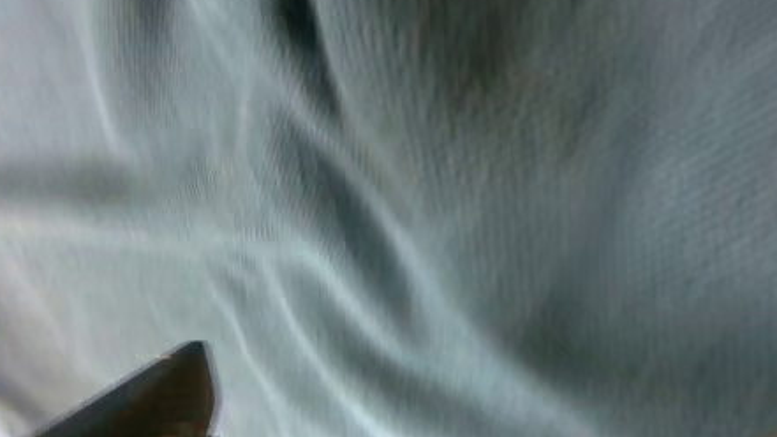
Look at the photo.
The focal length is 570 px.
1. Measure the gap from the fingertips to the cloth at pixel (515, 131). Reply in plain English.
About 4.2 centimeters.
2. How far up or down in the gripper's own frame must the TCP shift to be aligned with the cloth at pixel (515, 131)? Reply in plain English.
Move the gripper 3.4 centimeters up.
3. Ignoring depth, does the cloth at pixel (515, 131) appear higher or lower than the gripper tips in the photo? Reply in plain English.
In the photo, the cloth at pixel (515, 131) appears higher than the gripper tips.
